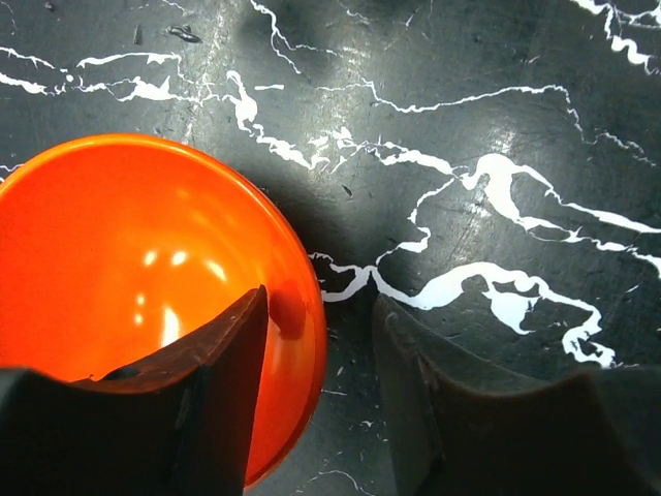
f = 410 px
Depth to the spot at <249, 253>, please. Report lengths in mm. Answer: Approximately 141 mm.
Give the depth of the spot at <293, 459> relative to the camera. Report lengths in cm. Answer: Roughly 17.6 cm from the viewpoint.
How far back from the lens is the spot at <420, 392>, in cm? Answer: Somewhere near 7.4 cm.
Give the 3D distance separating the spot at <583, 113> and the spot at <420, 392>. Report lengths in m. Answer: They're about 0.125 m apart.
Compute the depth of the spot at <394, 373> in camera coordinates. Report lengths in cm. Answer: Estimated at 10.1 cm.
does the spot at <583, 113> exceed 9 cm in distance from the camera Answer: yes
